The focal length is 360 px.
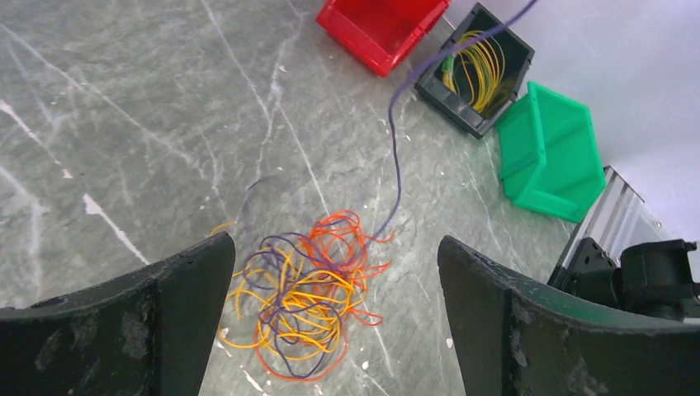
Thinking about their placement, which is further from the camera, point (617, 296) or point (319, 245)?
point (617, 296)

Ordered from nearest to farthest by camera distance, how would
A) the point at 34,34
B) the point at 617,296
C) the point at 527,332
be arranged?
the point at 527,332
the point at 34,34
the point at 617,296

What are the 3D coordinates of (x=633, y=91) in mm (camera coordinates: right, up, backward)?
(456, 175, -565)

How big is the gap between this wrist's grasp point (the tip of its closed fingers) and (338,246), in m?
0.246

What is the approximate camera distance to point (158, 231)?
1.083 feet

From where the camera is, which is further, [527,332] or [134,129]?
[134,129]

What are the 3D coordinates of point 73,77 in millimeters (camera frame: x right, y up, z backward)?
(-274, 122, -350)

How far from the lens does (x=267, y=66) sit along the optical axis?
445 millimetres

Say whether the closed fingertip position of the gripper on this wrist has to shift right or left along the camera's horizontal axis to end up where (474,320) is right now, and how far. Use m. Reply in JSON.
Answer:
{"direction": "right", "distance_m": 0.043}

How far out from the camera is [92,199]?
1.044 ft

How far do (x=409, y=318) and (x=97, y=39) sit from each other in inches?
17.75

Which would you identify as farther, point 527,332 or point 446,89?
point 446,89

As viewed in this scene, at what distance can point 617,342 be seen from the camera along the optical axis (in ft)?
0.165

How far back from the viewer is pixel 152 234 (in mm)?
327

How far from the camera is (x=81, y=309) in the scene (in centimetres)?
7.0

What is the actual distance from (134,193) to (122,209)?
0.019 metres

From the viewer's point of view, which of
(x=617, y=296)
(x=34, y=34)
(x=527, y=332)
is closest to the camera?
(x=527, y=332)

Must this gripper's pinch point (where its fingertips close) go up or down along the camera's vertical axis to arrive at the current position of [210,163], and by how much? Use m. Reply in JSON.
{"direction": "up", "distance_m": 0.056}

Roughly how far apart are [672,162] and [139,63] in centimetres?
80.1

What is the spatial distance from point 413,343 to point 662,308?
0.877 ft

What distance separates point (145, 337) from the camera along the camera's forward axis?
84 millimetres

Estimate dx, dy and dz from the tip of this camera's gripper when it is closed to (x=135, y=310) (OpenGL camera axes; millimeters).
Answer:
(-42, -8, 69)

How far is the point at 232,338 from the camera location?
0.322 meters

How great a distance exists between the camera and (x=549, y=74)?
2.060ft

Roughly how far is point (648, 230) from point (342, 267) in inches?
23.26

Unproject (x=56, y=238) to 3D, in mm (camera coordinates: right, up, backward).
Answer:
(-248, -32, -298)

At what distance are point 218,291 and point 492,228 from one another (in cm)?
43.4
